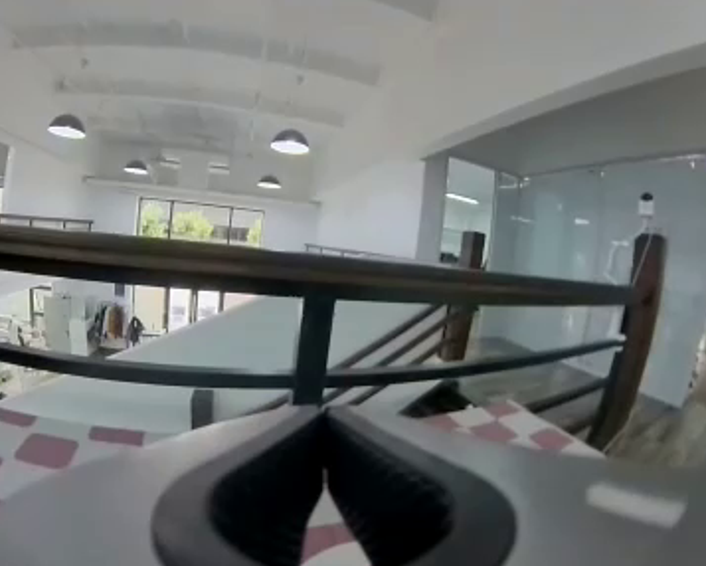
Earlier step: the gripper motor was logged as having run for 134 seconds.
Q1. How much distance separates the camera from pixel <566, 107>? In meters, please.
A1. 1.82 m

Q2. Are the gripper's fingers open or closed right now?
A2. Closed, tips touching

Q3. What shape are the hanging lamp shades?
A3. Dome-shaped

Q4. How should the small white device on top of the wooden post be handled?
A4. Hold it gently and avoid tugging on the cord hanging from it.

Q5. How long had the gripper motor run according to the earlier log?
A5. It had run for 134 seconds.

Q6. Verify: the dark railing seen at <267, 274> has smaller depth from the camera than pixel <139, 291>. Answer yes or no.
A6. Yes

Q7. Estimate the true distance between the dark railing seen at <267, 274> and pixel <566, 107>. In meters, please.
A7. 2.57 m

